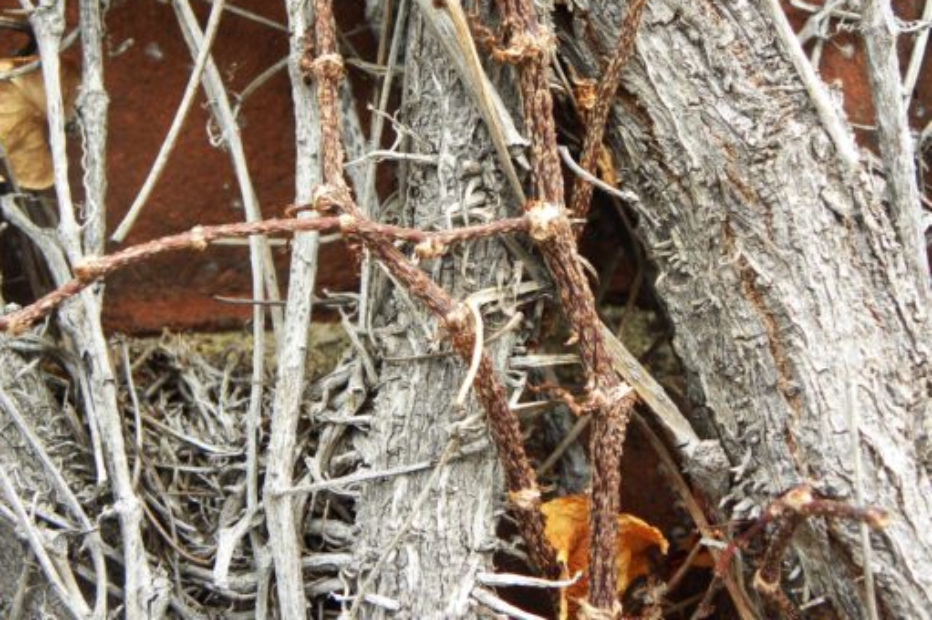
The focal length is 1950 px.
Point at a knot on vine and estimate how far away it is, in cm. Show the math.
Pixel: (528, 46)
Edges: (491, 55), (555, 39)
Span in pixels = sqrt((555 - 491)^2 + (55 - 39)^2) = 66 px
Actual span: about 1.5 cm
Distance = focal length * actual span / span in pixels = 1950 * 1.5 / 66 = 44.3 cm
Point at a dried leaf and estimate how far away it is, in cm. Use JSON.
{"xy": [20, 115], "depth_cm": 49.4}
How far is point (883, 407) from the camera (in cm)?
42.7
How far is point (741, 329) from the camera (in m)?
0.44
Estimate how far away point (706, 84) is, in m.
0.45
